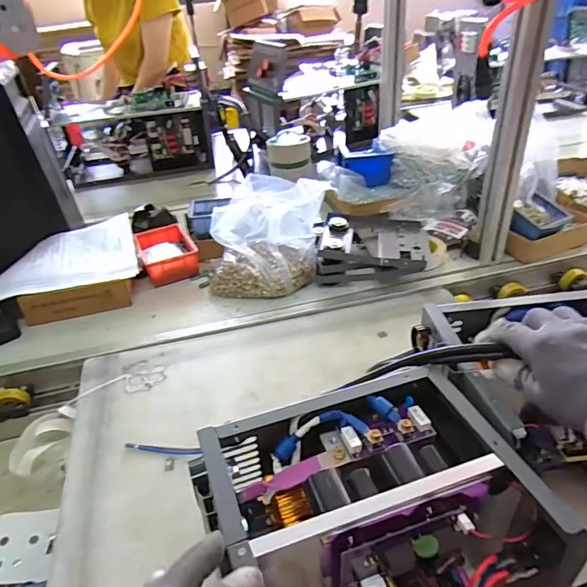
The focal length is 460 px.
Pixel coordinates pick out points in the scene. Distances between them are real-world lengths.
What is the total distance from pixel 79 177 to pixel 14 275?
2.262 ft

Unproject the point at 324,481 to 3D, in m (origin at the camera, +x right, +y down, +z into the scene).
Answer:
(0.025, 0.146, 0.359)

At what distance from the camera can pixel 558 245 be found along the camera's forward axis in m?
0.855

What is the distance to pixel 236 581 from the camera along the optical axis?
0.255m

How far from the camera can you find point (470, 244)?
0.832 metres

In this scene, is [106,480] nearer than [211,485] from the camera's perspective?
No

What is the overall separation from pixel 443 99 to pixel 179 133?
3.598 ft

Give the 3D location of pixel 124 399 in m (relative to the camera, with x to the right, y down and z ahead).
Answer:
(-0.226, 0.143, 0.618)

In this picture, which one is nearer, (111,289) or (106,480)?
(106,480)

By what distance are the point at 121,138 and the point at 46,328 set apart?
80.3 cm

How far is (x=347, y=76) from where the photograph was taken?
4.457 feet

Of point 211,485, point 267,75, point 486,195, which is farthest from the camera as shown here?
point 267,75

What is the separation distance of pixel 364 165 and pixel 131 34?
39.37 inches

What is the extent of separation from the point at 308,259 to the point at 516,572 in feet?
1.817

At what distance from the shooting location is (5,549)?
536 mm

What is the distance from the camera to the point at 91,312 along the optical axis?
0.786 metres

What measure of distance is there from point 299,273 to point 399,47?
606 millimetres

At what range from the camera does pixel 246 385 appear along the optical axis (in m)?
0.632

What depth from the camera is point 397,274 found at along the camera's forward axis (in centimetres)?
80.8

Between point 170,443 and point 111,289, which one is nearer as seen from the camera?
point 170,443

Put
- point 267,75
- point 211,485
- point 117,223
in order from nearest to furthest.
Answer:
point 211,485, point 117,223, point 267,75

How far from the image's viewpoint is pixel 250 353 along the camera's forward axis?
0.681 meters

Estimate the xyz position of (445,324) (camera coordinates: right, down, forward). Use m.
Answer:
(0.162, 0.034, 0.491)
